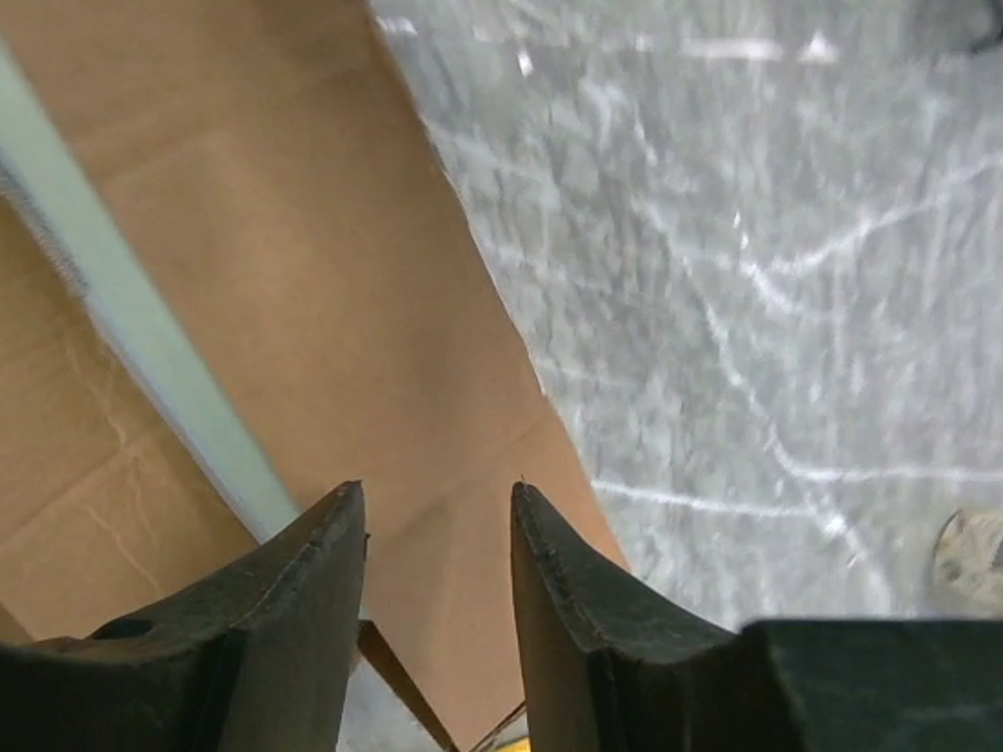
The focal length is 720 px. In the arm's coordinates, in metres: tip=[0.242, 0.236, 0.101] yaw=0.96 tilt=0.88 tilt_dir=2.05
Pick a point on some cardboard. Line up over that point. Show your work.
Cardboard: at (238, 120)
Where the gripper would land: (402, 484)
Gap right in the picture ~ -0.034 m
Gap up in the picture ~ 0.076 m
Picture right, in the arm's axes = (cos(yaw), sin(yaw)) = (cos(0.96), sin(0.96)) = (0.574, 0.819)
Picture up, in the arm's axes = (-sin(yaw), cos(yaw)) = (-0.819, 0.574)
Move = gap right * picture right + gap up * picture up = -0.034 * (0.574, 0.819) + 0.076 * (-0.819, 0.574) = (-0.082, 0.016) m
Goal = tip + move = (0.242, 0.236) + (-0.082, 0.016) = (0.160, 0.252) m
Length of the move = sqrt((-0.082)**2 + 0.016**2) = 0.084 m
Lined up before moving (within 0.02 m)? 0.084 >= 0.02, so no
